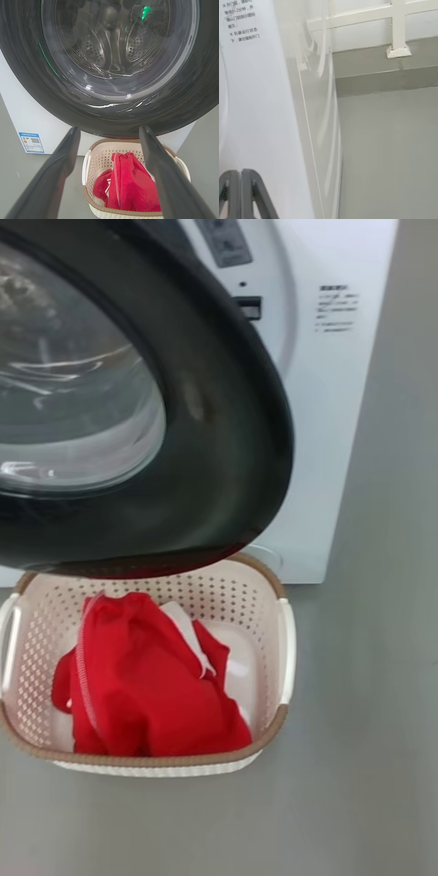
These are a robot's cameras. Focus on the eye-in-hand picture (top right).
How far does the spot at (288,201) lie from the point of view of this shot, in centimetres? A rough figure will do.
42 centimetres.

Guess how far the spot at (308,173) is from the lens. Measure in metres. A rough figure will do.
0.40 metres.

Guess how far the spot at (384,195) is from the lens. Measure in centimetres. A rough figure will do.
77 centimetres.

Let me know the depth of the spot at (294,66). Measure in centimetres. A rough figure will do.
37 centimetres.

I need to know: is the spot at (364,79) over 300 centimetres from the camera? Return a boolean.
False

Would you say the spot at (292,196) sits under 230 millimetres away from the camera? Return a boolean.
False

